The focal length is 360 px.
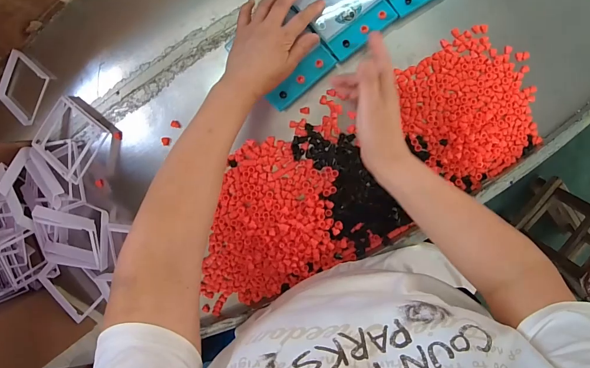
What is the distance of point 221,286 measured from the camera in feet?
1.794

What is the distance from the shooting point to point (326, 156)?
19.08 inches

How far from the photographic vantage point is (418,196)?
361 mm

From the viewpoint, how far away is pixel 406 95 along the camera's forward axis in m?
0.458

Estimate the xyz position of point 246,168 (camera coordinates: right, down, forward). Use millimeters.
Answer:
(-67, -21, 497)

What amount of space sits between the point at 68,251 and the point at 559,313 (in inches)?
27.55

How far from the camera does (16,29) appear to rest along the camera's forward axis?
1.483 feet

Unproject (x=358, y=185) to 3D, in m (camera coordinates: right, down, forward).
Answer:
(0.087, 0.003, 0.491)

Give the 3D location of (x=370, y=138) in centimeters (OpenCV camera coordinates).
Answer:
(7.7, -4.6, 36.3)

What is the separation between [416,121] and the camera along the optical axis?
46.1 cm

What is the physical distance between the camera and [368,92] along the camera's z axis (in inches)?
13.73

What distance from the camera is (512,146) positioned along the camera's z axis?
45.4 cm

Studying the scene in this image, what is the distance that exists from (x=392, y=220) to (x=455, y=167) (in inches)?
4.54

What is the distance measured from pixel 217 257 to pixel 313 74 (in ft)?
0.995

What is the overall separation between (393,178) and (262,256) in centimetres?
23.9

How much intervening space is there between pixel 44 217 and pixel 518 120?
73.9 centimetres

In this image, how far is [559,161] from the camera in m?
1.173

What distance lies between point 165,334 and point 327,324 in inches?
4.80
